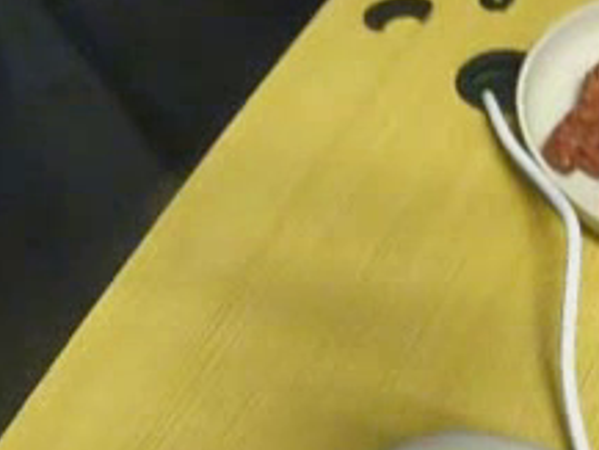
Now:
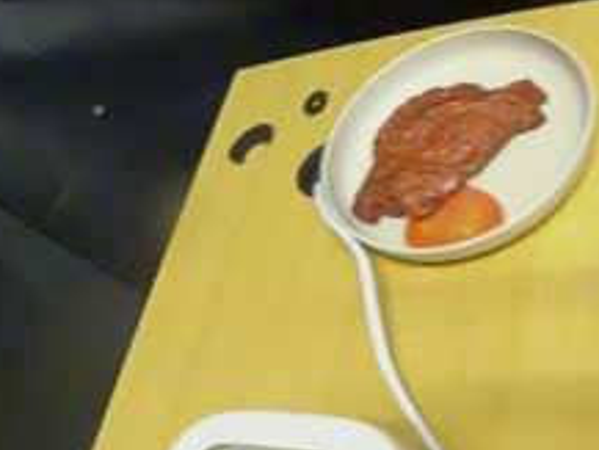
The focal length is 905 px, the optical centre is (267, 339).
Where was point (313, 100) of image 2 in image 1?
out of view
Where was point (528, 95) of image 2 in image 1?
out of view
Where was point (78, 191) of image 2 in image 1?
out of view
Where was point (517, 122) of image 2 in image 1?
out of view
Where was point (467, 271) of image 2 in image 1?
out of view
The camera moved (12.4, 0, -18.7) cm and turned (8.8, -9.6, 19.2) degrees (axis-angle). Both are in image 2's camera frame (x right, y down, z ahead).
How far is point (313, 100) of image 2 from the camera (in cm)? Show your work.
Same point in image 1: out of view, so can't triangulate
Depth ≈ 75.6 cm
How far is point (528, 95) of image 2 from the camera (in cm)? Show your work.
Same point in image 1: out of view, so can't triangulate
Depth ≈ 58.8 cm
